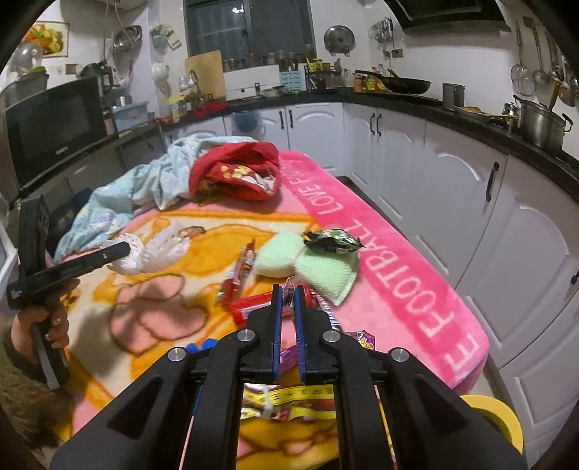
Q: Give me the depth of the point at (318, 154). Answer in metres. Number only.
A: 1.5
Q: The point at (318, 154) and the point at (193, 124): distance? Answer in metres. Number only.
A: 0.9
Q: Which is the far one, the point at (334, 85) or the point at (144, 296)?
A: point at (334, 85)
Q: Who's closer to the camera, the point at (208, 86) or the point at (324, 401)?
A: point at (324, 401)
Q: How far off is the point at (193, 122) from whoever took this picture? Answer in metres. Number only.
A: 1.2
